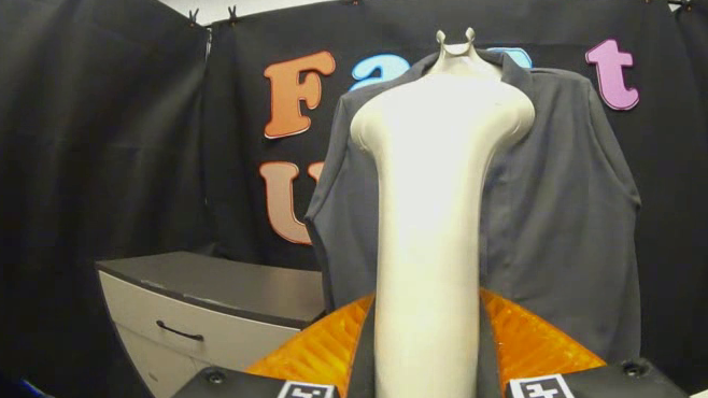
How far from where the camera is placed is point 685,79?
803 mm

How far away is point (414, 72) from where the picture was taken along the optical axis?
50.8 centimetres

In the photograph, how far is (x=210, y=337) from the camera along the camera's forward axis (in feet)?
1.846

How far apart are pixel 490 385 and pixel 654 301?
4.233ft

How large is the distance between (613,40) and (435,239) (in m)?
1.365

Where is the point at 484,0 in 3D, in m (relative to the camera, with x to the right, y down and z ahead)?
(0.467, -0.856, 1.062)

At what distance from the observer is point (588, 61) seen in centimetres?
93.1

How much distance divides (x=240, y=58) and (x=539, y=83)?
129.7cm

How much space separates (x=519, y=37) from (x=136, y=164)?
144.4 centimetres

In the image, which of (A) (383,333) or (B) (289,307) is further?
(B) (289,307)

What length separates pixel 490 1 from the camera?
3.461 feet

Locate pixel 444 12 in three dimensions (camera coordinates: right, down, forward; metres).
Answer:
(0.316, -0.797, 1.111)

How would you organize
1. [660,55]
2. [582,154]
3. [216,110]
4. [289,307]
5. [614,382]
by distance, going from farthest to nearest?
[216,110]
[660,55]
[289,307]
[582,154]
[614,382]

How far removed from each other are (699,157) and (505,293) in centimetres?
111.0

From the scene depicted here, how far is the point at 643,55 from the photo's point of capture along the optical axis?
2.834 ft

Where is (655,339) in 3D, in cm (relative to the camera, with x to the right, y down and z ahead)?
(101.1, 65.6, 82.2)

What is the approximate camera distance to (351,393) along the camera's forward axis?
0.081 metres

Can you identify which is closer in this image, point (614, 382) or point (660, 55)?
point (614, 382)

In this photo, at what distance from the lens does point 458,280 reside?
11.2 cm

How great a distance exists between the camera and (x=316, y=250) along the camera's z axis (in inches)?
20.11

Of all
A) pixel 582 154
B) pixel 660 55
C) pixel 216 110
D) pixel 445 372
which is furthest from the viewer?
pixel 216 110

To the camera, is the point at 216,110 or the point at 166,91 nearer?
the point at 166,91

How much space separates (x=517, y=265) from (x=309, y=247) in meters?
0.924
